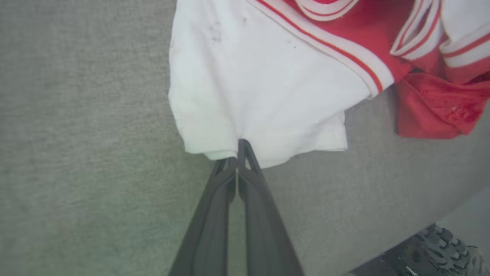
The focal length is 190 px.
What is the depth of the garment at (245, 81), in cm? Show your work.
Real size ~ 12.1 cm
Endpoints: (170, 70), (360, 100)
Apparent size = sqrt((360 - 170)**2 + (100 - 70)**2) = 192 px
Distance from the camera = focal length * real size / apparent size = 190 * 12.1 / 192 = 12.0 cm
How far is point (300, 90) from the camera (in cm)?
11.8
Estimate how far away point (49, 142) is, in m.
0.095
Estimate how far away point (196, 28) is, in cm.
11.1
